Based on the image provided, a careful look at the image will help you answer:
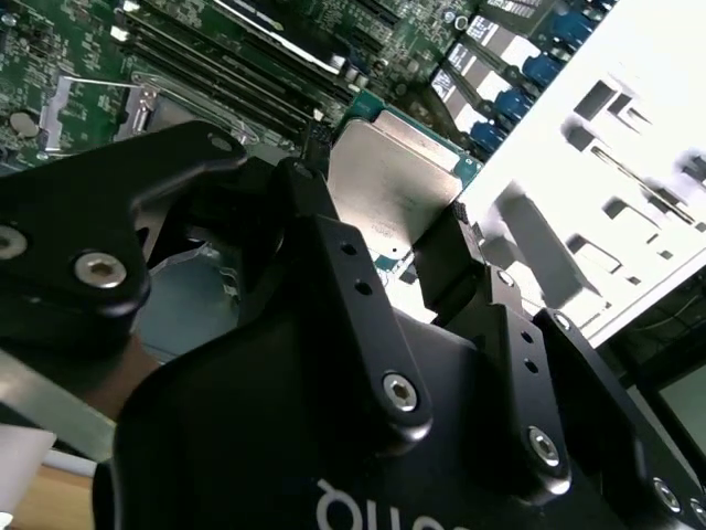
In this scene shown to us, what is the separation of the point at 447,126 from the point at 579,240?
0.245 m

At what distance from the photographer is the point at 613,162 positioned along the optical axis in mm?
378

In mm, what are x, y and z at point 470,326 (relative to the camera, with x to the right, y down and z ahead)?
(31, 16, 114)

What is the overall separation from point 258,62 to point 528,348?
0.295 metres

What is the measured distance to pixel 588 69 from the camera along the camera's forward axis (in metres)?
0.183

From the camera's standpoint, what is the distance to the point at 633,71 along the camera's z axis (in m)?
0.337

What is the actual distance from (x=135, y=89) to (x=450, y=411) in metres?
0.332

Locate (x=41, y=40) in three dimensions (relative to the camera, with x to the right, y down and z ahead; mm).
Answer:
(-220, -159, 308)

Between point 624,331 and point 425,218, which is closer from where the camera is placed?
point 425,218

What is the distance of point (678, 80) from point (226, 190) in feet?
1.300

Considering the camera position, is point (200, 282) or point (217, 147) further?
point (200, 282)

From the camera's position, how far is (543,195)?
0.401 meters

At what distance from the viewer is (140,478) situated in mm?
52

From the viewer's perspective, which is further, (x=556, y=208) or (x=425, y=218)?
(x=556, y=208)

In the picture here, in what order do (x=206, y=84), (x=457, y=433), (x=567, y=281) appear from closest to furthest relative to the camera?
(x=457, y=433), (x=567, y=281), (x=206, y=84)

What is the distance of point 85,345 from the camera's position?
6.3 cm

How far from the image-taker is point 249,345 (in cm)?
7.2

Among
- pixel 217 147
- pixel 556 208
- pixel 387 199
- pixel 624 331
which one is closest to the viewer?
pixel 217 147

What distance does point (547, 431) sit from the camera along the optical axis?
0.079 metres

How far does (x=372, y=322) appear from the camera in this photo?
76 mm

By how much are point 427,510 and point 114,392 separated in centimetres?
4.8

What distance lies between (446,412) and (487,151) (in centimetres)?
18.0

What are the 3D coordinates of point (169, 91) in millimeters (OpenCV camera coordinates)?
(-137, -130, 327)
